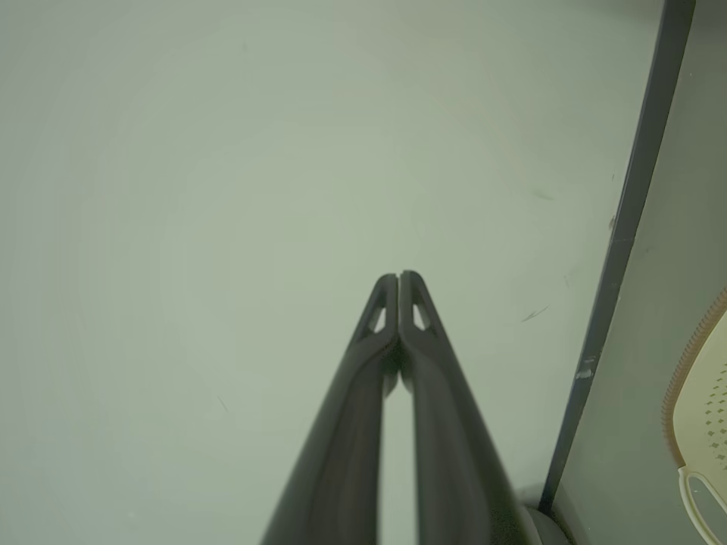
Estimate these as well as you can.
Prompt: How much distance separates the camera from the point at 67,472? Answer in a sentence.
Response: Its depth is about 800 mm.

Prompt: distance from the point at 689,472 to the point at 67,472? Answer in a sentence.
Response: I'd say 1100 mm.

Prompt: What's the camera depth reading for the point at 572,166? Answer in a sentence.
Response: I'd say 561 mm.

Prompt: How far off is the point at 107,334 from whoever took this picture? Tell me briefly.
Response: Estimated at 628 mm.

